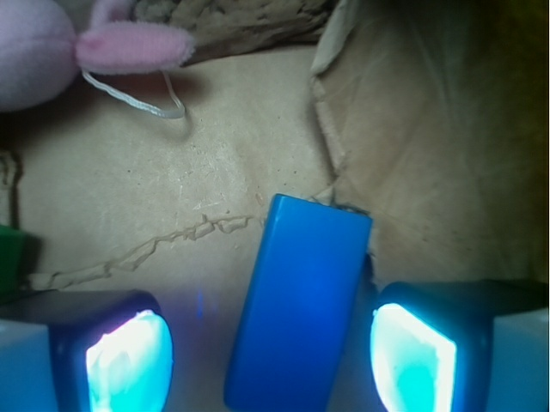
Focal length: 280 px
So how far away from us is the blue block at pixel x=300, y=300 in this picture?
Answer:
78 millimeters
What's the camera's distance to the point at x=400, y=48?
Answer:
92 millimeters
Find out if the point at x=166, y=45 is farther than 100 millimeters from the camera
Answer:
no
